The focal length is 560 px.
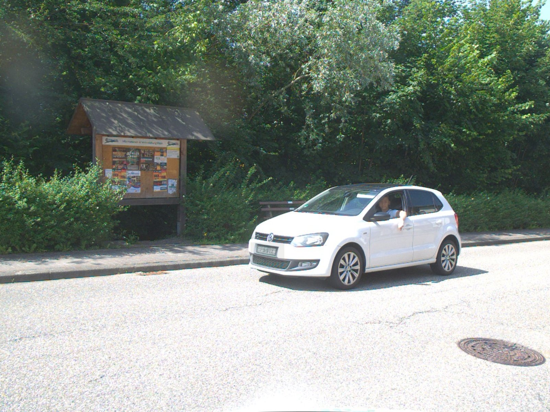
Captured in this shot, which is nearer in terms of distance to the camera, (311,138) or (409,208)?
(409,208)

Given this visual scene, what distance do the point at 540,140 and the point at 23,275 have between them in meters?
19.9

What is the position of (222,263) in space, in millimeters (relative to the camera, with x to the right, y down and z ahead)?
(-900, 934, 9568)

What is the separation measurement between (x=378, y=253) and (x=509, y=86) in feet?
50.4

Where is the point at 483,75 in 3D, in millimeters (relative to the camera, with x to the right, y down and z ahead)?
(7481, -4464, 19534)

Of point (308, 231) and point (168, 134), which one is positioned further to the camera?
point (168, 134)

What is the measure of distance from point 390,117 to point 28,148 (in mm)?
10091

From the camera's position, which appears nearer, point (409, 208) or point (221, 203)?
point (409, 208)

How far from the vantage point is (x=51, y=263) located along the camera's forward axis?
8.39 m

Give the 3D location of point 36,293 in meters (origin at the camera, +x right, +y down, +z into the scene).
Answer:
(-2.86, 1.00, 6.84)

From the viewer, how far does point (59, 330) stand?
5.19m

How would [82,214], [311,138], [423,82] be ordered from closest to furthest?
[82,214], [311,138], [423,82]

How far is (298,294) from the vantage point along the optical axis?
7.17 meters

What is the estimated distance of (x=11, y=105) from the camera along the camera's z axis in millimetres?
10462

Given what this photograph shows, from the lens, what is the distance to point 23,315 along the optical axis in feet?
18.8

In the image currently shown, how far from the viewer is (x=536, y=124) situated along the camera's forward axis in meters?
21.4

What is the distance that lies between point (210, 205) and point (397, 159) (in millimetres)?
10007

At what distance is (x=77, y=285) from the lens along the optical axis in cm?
749

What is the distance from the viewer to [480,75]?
16546 millimetres

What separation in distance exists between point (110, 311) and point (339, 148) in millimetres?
12542

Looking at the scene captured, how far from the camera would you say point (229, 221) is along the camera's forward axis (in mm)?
11872

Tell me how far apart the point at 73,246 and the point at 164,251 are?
1523 mm

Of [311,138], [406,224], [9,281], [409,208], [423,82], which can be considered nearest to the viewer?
[9,281]
